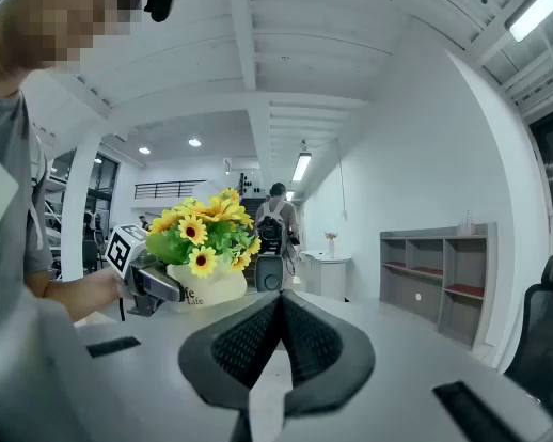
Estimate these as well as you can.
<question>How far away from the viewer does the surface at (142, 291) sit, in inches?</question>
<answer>Approximately 7.4 inches.</answer>
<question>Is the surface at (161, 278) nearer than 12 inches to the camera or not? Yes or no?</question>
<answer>Yes.</answer>
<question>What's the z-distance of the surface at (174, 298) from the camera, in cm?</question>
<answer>Approximately 17.8 centimetres.</answer>
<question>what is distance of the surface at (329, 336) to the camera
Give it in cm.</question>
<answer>Approximately 6.4 centimetres.</answer>
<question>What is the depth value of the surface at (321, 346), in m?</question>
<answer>Approximately 0.067 metres.</answer>
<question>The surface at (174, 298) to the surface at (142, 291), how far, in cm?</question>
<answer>Approximately 6.6 centimetres.</answer>
